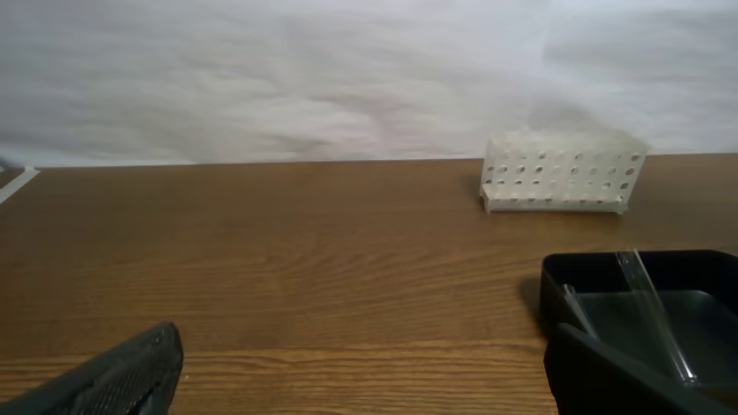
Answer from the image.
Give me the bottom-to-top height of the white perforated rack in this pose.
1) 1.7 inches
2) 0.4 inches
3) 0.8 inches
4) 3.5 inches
4
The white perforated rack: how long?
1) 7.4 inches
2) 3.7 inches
1
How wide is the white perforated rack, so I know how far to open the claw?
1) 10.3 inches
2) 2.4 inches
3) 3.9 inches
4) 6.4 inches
3
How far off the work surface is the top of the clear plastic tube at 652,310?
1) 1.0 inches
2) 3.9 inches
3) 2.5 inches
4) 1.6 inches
4
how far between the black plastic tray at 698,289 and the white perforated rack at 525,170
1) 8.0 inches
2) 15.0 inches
1
